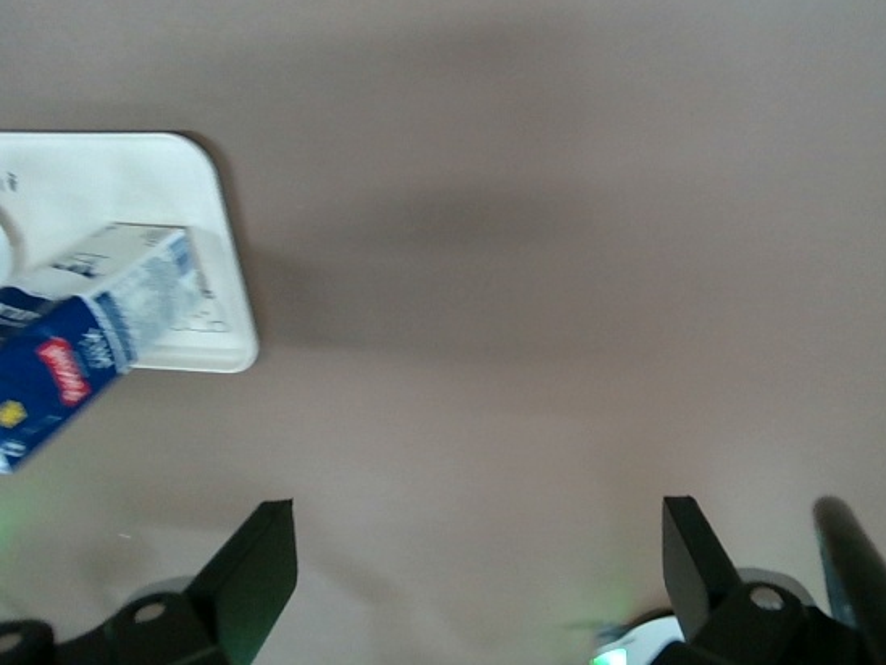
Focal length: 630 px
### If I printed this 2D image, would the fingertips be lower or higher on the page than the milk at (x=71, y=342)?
lower

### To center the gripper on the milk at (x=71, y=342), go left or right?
left

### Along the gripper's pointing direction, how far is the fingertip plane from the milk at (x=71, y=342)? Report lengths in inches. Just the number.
10

